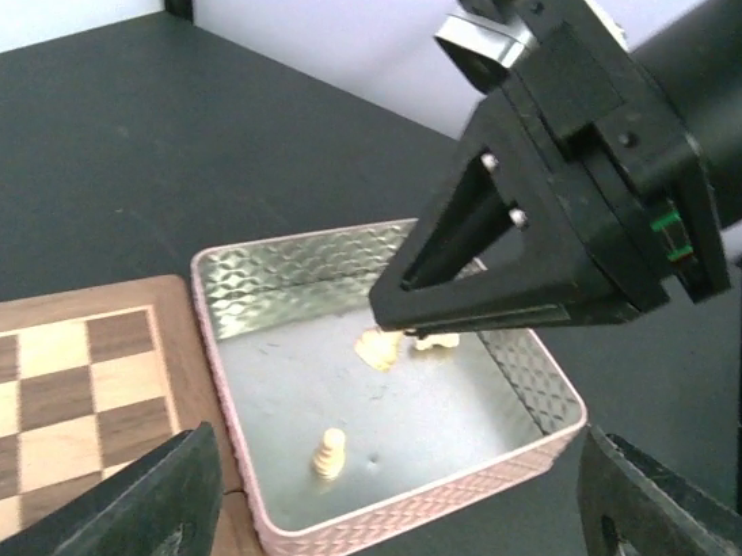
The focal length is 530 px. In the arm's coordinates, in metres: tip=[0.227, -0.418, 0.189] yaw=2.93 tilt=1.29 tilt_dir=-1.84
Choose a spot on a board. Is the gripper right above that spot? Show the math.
Board: pixel (80, 380)
Where the gripper would land: below the picture
Gap right in the picture ≈ -0.131 m
Gap up in the picture ≈ 0.107 m
Picture right, in the arm's axes = (cos(yaw), sin(yaw)) = (cos(2.93), sin(2.93)) = (-0.978, 0.210)
Picture up, in the arm's axes = (-sin(yaw), cos(yaw)) = (-0.210, -0.978)
Move = gap right × picture right + gap up × picture up = -0.131 × (-0.978, 0.210) + 0.107 × (-0.210, -0.978) = (0.106, -0.132) m
Target = tip + move = (0.227, -0.418) + (0.106, -0.132) = (0.333, -0.550) m
Length of the move = √(0.106² + (-0.132)²) = 0.169 m
Lined up (within 0.02 m)? 0.169 ≥ 0.02, so no
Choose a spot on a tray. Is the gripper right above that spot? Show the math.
Tray: pixel (467, 421)
Where the gripper would land: below the picture
Gap right in the picture ≈ 0.070 m
Gap up in the picture ≈ 0.126 m
Picture right, in the arm's axes = (cos(yaw), sin(yaw)) = (cos(2.93), sin(2.93)) = (-0.978, 0.210)
Picture up, in the arm's axes = (-sin(yaw), cos(yaw)) = (-0.210, -0.978)
Move = gap right × picture right + gap up × picture up = 0.070 × (-0.978, 0.210) + 0.126 × (-0.210, -0.978) = (-0.095, -0.109) m
Target = tip + move = (0.227, -0.418) + (-0.095, -0.109) = (0.132, -0.527) m
Length of the move = √((-0.095)² + (-0.109)²) = 0.145 m
Lined up (within 0.02 m)? 0.145 ≥ 0.02, so no
